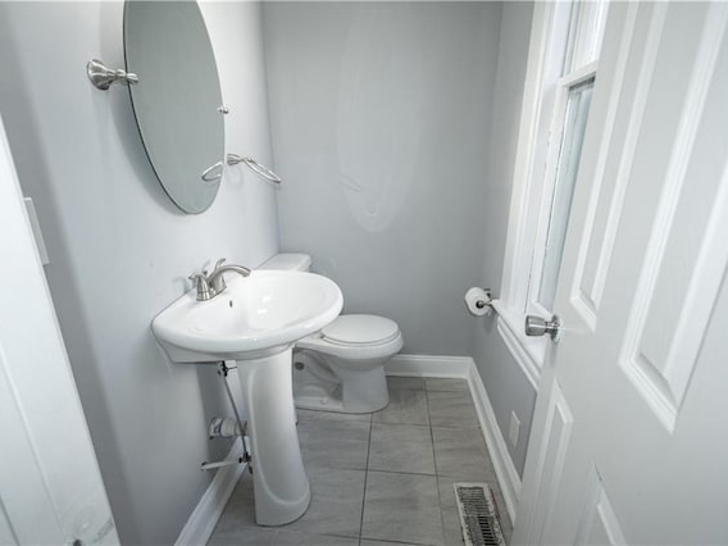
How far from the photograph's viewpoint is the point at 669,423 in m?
0.39

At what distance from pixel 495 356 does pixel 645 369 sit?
49.6 inches

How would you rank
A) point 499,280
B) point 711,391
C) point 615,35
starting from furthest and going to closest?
point 499,280
point 615,35
point 711,391

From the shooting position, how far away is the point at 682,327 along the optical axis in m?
0.38

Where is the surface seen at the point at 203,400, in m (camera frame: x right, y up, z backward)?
(-0.58, -0.46, -1.21)

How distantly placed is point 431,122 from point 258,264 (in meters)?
1.16

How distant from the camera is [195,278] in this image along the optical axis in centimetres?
108

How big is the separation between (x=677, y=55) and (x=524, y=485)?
96cm

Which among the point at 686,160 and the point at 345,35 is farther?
the point at 345,35

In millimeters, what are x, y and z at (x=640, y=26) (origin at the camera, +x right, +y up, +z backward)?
(394, 353, -489)

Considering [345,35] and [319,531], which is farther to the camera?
[345,35]

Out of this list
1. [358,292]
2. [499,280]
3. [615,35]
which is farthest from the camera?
[358,292]

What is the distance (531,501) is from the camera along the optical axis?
84 centimetres

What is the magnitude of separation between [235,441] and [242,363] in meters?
0.57

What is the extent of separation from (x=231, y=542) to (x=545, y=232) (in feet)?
5.45

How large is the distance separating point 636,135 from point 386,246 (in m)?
1.52

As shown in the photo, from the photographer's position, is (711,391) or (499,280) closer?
(711,391)

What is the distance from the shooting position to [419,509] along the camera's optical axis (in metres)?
1.35

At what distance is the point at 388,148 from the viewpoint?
1831mm

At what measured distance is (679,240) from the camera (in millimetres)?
387

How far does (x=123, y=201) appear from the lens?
84 centimetres

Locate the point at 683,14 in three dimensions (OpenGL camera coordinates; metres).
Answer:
(0.37, 0.30, -0.40)

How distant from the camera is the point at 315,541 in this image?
124 centimetres
